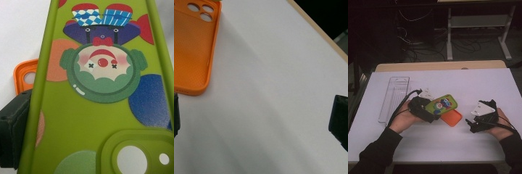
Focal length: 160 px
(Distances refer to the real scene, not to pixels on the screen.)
Euclidean distance the spot at pixel 272,78 to the spot at pixel 187,146 = 5 in
distance from camera to the spot at pixel 272,78 = 8 in
measured depth of the spot at pixel 260,104 = 7 in
deeper object, the spot at pixel 217,160 vs the spot at pixel 265,7 = the spot at pixel 265,7
